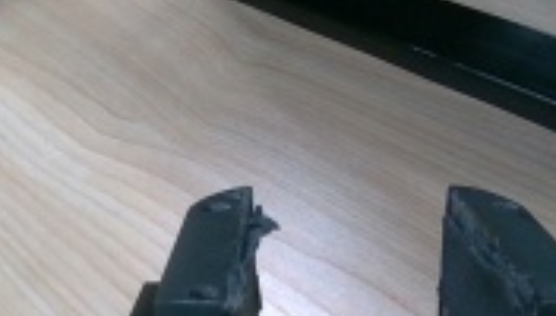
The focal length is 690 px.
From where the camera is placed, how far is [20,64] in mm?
340

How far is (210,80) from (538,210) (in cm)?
14.5

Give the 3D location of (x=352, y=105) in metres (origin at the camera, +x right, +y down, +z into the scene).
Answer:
(0.028, -0.019, 0.260)

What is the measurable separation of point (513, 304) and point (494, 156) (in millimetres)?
159

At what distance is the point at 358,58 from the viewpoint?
0.275 m

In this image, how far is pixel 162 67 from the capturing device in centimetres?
30.7

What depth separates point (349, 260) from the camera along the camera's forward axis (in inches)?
8.59

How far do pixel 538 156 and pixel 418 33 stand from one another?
6.7cm

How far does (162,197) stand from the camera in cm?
25.8

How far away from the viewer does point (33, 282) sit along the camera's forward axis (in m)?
0.251

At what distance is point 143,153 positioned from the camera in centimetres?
27.6

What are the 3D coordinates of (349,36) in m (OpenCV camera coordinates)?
(0.029, -0.048, 0.277)

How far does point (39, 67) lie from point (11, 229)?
9.5 cm

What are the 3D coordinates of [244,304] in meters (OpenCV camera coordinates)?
(-0.004, 0.017, 0.079)

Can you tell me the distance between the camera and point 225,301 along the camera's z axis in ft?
0.240

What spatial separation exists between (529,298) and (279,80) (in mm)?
214

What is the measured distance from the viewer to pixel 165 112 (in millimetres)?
288

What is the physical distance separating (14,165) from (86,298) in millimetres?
85
